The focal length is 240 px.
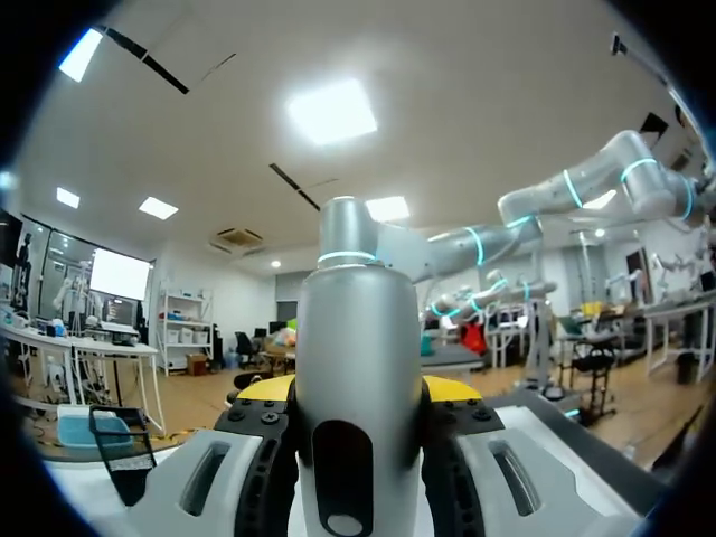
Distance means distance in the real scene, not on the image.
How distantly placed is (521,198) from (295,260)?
4997 millimetres

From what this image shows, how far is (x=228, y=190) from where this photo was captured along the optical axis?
8.273ft

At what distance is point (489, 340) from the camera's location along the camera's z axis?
4.176 meters

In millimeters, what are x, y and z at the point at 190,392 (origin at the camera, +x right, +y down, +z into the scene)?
(-2384, 1584, 2332)

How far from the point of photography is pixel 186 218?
2954mm

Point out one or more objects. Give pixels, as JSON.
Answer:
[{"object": "inspection probe", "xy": [356, 326]}]

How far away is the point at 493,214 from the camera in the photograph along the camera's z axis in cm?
332.9

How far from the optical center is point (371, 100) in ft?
4.969

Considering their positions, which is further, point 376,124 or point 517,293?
point 376,124

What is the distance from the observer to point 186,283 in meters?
3.906

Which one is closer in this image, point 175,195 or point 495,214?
point 175,195

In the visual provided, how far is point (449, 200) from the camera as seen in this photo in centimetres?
304.8

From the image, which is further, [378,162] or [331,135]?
[378,162]

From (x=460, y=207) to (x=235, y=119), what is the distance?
3093mm

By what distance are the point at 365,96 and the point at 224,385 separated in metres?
4.120

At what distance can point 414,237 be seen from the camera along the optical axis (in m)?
0.415

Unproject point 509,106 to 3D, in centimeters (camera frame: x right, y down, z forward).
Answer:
(127.2, -148.9, 136.6)

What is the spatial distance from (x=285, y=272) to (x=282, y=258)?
40.62 inches
